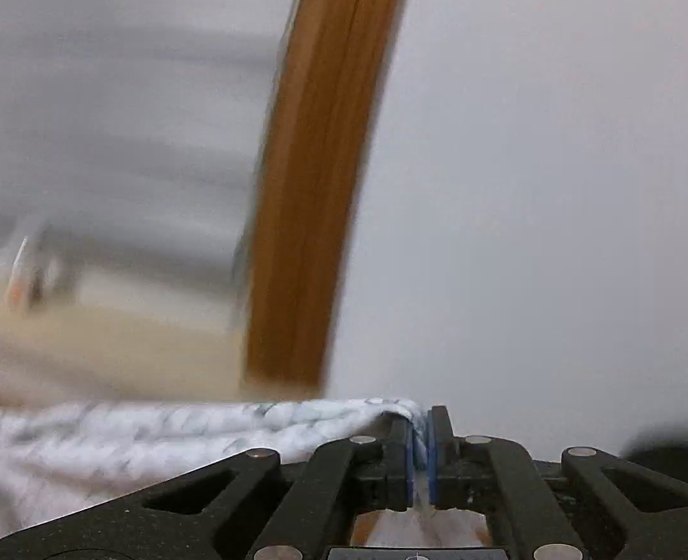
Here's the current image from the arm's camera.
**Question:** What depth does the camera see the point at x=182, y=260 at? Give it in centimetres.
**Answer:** That's 47.4 cm.

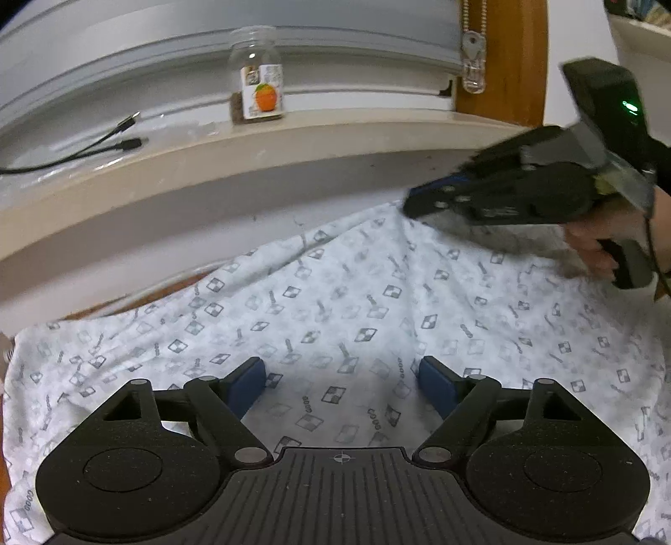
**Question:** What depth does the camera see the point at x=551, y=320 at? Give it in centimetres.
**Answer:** That's 17.7 cm.

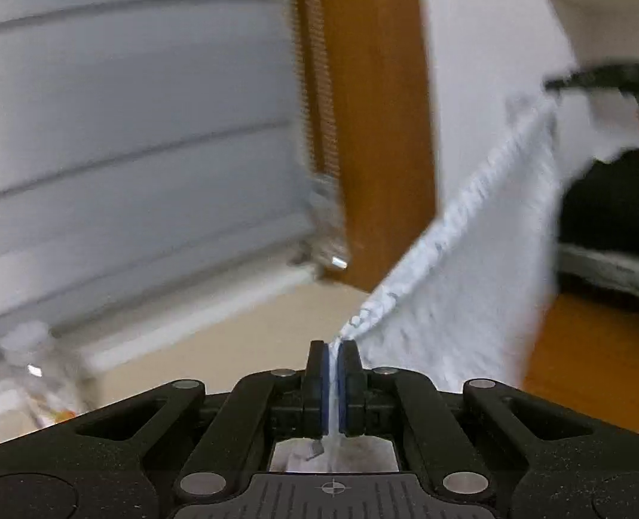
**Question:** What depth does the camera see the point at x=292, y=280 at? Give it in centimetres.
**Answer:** That's 42.6 cm.

